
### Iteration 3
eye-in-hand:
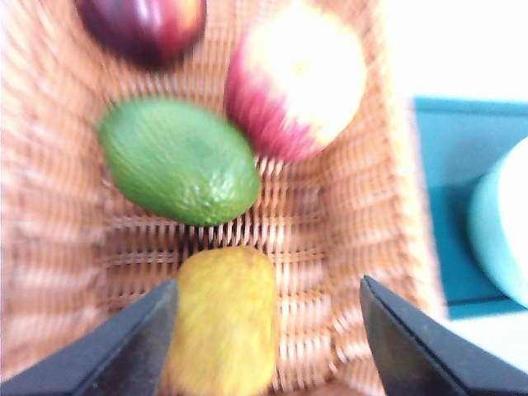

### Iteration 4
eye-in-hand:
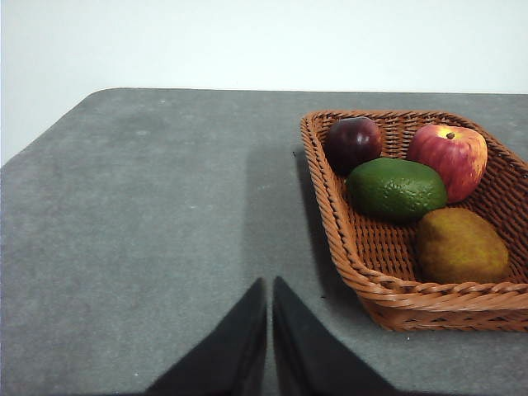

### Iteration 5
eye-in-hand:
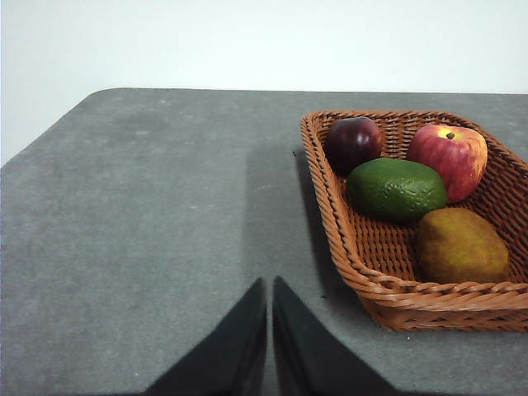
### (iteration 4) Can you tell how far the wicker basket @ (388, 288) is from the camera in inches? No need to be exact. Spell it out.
Nine inches

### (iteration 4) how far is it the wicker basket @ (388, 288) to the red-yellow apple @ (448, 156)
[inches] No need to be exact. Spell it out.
Seven inches

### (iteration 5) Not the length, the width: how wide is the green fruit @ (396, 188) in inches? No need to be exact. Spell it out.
Two inches

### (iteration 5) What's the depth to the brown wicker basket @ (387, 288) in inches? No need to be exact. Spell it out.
Eight inches

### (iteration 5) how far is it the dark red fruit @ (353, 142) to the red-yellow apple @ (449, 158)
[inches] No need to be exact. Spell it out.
Four inches

